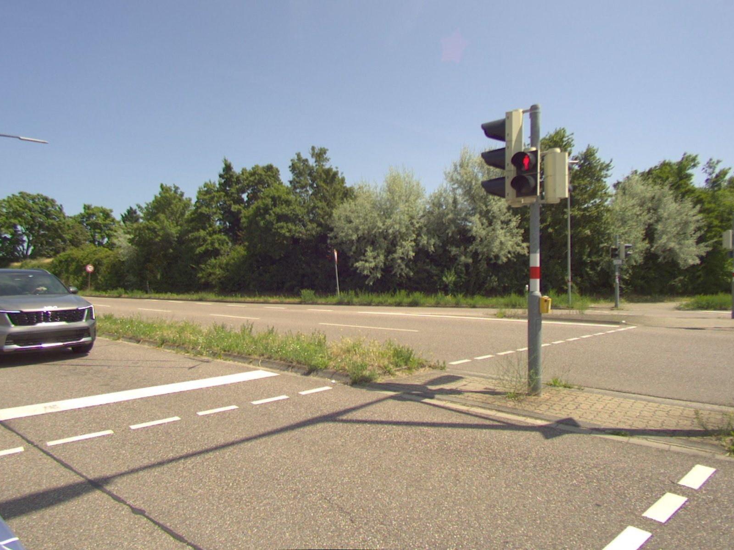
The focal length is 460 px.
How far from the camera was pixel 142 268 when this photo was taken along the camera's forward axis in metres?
37.7

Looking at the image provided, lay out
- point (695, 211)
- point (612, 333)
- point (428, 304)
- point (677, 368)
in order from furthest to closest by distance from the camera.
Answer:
1. point (695, 211)
2. point (428, 304)
3. point (612, 333)
4. point (677, 368)

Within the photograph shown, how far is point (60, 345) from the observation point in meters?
7.84

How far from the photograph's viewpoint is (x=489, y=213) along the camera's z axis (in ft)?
93.4

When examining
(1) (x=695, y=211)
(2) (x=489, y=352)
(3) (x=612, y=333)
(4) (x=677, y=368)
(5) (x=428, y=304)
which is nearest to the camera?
(4) (x=677, y=368)

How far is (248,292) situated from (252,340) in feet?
81.3

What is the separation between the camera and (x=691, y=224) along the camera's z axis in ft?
86.0

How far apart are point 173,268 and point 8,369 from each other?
30.1 m

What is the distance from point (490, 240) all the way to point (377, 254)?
252 inches

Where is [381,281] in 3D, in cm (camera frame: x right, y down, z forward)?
(88, 36, 2863)

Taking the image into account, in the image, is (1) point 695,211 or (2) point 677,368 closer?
(2) point 677,368

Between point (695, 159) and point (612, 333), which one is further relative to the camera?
point (695, 159)

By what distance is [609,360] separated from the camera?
8107 millimetres

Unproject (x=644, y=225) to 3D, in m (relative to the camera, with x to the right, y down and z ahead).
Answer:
(16.37, -2.87, 28.34)

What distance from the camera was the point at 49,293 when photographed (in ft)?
28.5

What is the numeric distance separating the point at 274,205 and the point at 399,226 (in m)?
8.51

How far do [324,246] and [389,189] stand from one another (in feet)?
18.0

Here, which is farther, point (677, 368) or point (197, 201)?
point (197, 201)

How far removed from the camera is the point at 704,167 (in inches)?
1225

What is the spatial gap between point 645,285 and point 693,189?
6.44 m

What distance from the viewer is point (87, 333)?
827cm

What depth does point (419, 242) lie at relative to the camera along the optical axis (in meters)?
27.1

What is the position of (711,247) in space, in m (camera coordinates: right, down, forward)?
(19.24, -1.49, 27.15)
